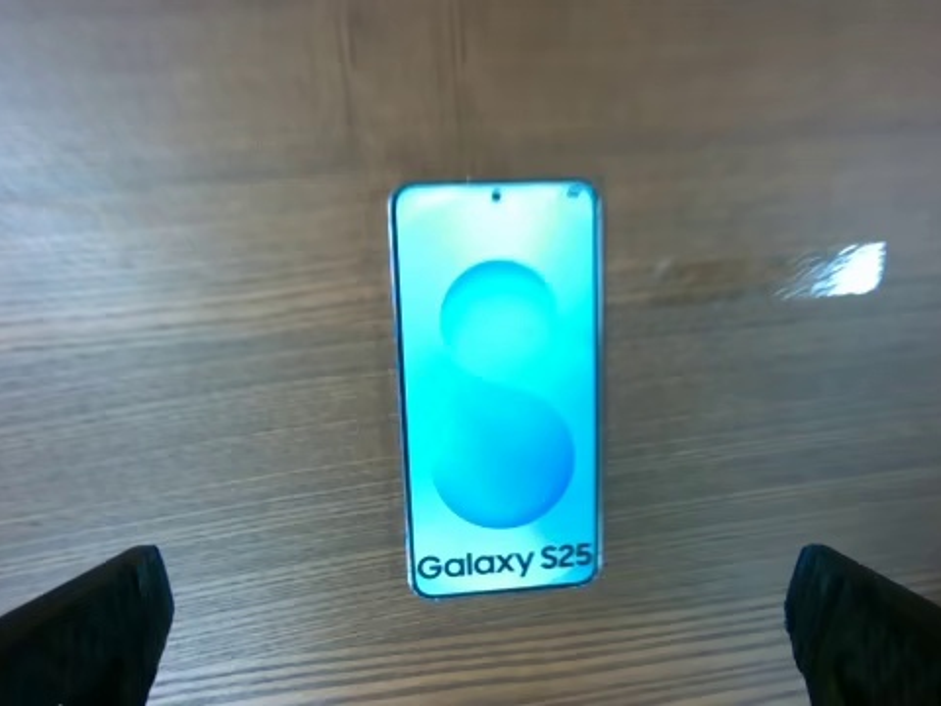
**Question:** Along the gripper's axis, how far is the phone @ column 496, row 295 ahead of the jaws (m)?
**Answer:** 0.127m

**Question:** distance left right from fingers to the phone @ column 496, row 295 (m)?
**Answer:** 0.005m right

